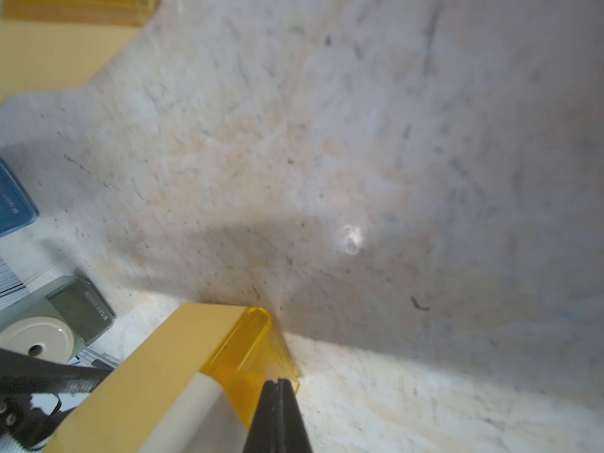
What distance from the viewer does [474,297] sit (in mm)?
63

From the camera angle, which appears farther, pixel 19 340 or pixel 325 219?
pixel 19 340

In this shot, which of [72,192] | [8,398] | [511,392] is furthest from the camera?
[72,192]

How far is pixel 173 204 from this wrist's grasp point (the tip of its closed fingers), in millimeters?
77

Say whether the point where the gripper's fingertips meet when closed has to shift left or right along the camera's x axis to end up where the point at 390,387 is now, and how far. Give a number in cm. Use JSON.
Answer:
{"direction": "right", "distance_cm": 3.9}

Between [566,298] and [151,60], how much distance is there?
0.114 metres

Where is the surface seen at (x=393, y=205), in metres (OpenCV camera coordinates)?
(0.021, -0.004, 0.061)

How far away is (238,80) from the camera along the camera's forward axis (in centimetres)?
6.3

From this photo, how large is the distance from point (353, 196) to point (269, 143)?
26 mm

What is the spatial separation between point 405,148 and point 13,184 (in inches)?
10.87

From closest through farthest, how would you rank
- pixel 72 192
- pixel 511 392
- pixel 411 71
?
pixel 411 71, pixel 511 392, pixel 72 192

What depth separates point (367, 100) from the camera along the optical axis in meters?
0.054

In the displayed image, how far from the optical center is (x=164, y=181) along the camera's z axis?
96mm

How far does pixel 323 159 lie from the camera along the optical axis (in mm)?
63

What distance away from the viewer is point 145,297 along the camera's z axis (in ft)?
0.545

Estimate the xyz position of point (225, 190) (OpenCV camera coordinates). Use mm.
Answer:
(-26, -11, 83)

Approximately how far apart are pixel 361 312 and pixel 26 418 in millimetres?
171

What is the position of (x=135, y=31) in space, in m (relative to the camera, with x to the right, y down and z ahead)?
(-0.045, -0.049, 0.066)

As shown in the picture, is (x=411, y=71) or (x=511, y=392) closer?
(x=411, y=71)

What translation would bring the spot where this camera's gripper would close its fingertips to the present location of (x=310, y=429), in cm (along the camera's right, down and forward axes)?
(1.3, 4.9, 4.3)

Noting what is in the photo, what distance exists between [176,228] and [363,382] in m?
0.095

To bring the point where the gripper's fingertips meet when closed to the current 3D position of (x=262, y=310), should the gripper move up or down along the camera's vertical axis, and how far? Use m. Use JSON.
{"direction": "up", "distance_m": 0.021}

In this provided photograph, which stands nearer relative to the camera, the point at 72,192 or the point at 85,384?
the point at 85,384

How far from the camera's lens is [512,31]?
42mm

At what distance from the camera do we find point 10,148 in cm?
15.5

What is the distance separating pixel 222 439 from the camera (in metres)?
0.072

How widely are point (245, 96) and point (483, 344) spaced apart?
84 millimetres
